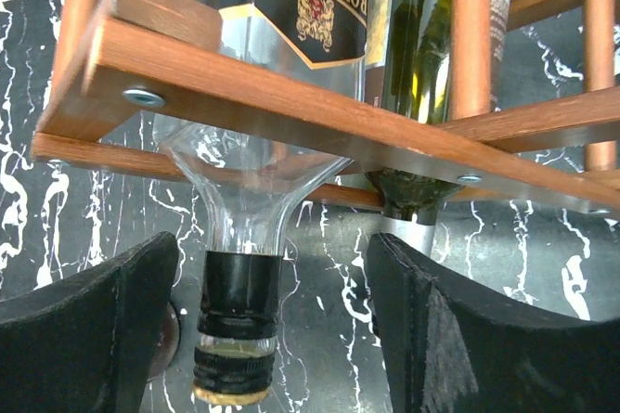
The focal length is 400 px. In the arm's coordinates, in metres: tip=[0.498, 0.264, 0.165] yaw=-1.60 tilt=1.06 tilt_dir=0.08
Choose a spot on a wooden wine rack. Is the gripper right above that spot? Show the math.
Wooden wine rack: at (138, 39)
Where the gripper would land: (272, 242)
Gap right in the image ≈ -0.002 m
Gap up in the image ≈ 0.030 m
Image right, in the arm's axes = (cos(yaw), sin(yaw)) = (cos(-1.60), sin(-1.60)) = (-0.029, -1.000)
Image up, in the arm's axes = (-sin(yaw), cos(yaw)) = (1.000, -0.029)
Move = gap right · image right + gap up · image up = -0.002 · (-0.029, -1.000) + 0.030 · (1.000, -0.029) = (0.030, 0.001) m
Target = tip + move = (0.498, 0.264) + (0.030, 0.001) = (0.528, 0.265) m
Distance to move = √(0.030² + 0.001²) = 0.030 m
Lined up (within 0.02 m)? 0.030 ≥ 0.02, so no
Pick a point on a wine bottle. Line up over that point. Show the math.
Wine bottle: at (395, 9)
Where the gripper would land: (272, 242)
Gap right in the image ≈ 0.051 m
Gap up in the image ≈ 0.100 m
Image right, in the arm's axes = (cos(yaw), sin(yaw)) = (cos(-1.60), sin(-1.60)) = (-0.029, -1.000)
Image up, in the arm's axes = (-sin(yaw), cos(yaw)) = (1.000, -0.029)
Move = gap right · image right + gap up · image up = 0.051 · (-0.029, -1.000) + 0.100 · (1.000, -0.029) = (0.099, -0.054) m
Target = tip + move = (0.498, 0.264) + (0.099, -0.054) = (0.597, 0.210) m
Distance to move = √(0.099² + (-0.054)²) = 0.113 m
Lined up already (within 0.02 m)? 0.113 ≥ 0.02, so no
